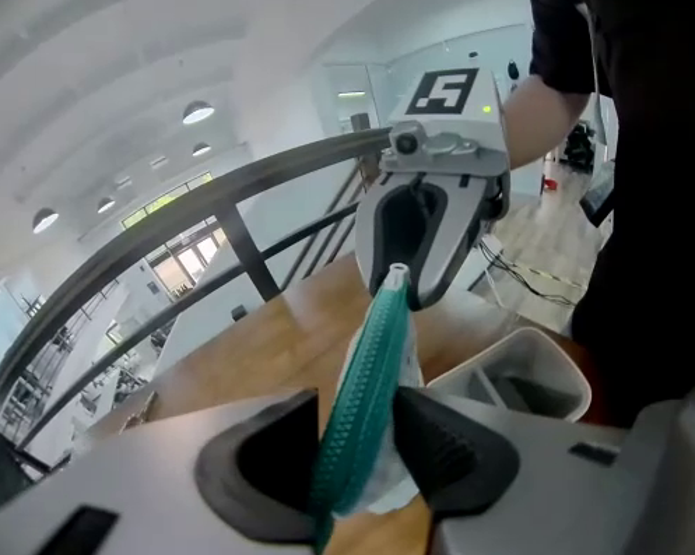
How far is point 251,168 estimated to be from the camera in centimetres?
44.8

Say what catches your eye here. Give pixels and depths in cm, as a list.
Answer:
- teal zipper (368, 365): 8.8 cm

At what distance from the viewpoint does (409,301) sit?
0.124 metres

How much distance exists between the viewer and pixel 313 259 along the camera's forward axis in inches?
91.34

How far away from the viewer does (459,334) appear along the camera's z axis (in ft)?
0.924

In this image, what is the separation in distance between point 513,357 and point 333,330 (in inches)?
10.35

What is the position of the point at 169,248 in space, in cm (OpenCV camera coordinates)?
(-520.7, -89.5, 514.4)

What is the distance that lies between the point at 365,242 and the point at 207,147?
21.385 ft

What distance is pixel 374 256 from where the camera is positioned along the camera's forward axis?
14.5 cm

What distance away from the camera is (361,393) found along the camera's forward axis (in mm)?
79

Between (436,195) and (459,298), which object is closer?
(436,195)

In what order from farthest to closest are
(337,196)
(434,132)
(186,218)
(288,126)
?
(288,126)
(337,196)
(186,218)
(434,132)

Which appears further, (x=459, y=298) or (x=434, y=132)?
(x=459, y=298)

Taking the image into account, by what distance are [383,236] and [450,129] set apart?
0.098 meters

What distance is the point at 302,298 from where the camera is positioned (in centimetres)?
44.6

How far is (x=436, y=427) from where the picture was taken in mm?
62

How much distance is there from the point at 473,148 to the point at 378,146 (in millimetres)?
593

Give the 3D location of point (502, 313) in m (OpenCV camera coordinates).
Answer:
(0.243, 0.056, 0.282)
